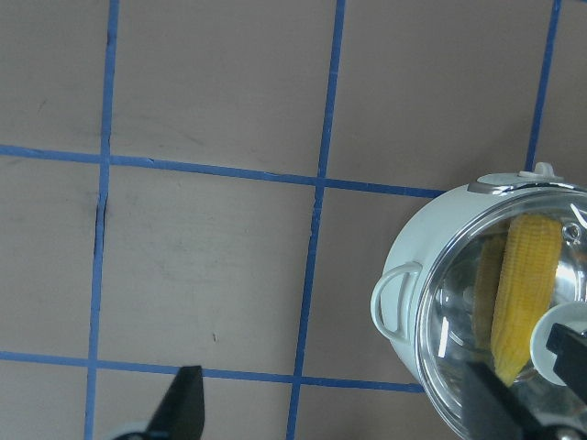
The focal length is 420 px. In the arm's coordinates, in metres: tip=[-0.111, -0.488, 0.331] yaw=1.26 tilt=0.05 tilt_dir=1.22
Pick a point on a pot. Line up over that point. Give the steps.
Pot: at (404, 267)
Spot straight below the gripper: (293, 240)
Error right in the picture ≈ 0.096 m
Error up in the picture ≈ -0.009 m
Picture right, in the arm's axes = (cos(yaw), sin(yaw)) = (cos(1.26), sin(1.26)) = (0.306, 0.952)
Picture up, in the arm's axes = (-sin(yaw), cos(yaw)) = (-0.952, 0.306)
Move = error right × picture right + error up × picture up = 0.096 × (0.306, 0.952) + (-0.009) × (-0.952, 0.306) = (0.038, 0.089) m
Target = tip + move = (-0.111, -0.488) + (0.038, 0.089) = (-0.073, -0.399) m
Distance to move = √(0.038² + 0.089²) = 0.097 m
Lined up to begin with (within 0.02 m)? 0.097 ≥ 0.02, so no
